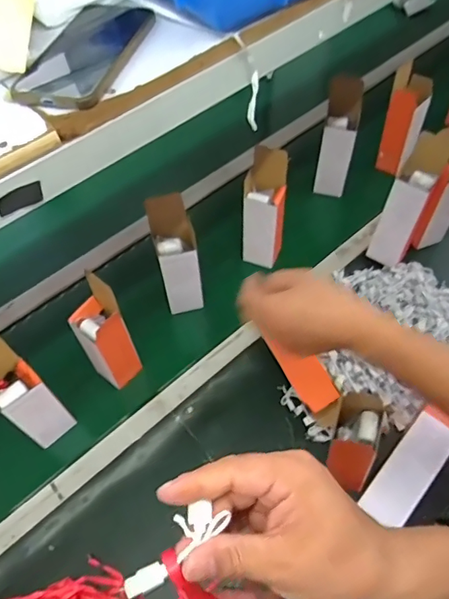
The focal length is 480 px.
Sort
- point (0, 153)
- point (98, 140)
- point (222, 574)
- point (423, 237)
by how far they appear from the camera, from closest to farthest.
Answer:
point (222, 574) < point (0, 153) < point (98, 140) < point (423, 237)

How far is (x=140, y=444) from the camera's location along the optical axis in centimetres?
79.6

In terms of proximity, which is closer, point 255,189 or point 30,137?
point 30,137

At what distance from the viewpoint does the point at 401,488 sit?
69.1 cm

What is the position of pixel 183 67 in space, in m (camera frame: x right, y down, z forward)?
(-0.037, -0.209, 0.437)

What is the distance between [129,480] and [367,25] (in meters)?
1.52

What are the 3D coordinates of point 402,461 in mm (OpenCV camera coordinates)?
(254, 231, 690)

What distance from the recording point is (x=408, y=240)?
3.077ft

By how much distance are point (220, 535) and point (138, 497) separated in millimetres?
516

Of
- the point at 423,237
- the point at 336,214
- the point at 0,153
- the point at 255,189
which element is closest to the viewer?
the point at 0,153

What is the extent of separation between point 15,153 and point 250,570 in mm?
331

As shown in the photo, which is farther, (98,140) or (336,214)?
(336,214)

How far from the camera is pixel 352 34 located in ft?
5.03

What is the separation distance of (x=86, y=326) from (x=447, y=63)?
53.54 inches

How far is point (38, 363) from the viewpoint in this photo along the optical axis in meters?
0.95

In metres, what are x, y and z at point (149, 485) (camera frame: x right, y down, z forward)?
(-0.117, 0.290, 0.758)

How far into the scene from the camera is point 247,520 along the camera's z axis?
0.33 meters

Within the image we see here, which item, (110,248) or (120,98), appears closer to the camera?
(120,98)

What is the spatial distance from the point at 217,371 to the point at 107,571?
13.45 inches

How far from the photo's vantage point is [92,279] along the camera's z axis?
71.3 cm

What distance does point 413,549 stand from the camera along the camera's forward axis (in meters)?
0.30

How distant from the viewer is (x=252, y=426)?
80.7cm

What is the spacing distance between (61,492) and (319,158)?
2.666 feet
